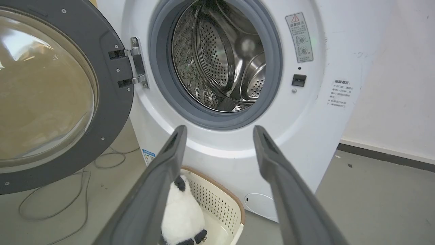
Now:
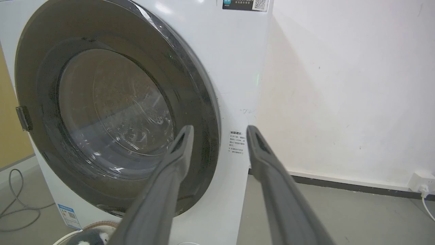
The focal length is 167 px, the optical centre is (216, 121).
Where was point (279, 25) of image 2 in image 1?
out of view
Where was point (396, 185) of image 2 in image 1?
out of view
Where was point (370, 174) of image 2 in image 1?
out of view
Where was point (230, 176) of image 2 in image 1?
[321, 132]
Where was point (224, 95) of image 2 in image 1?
[336, 35]
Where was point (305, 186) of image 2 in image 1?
[377, 162]
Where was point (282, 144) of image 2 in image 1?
[359, 112]
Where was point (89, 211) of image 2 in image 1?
hidden
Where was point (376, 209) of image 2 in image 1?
out of view
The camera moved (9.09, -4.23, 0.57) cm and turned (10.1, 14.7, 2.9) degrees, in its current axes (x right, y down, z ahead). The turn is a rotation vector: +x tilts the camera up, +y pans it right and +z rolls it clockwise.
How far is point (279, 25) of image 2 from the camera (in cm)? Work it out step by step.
Same point in image 1: out of view, so can't triangulate
Estimated depth ~ 65.3 cm
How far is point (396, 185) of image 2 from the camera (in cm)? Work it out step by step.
Same point in image 1: out of view, so can't triangulate
Estimated depth ~ 80.7 cm
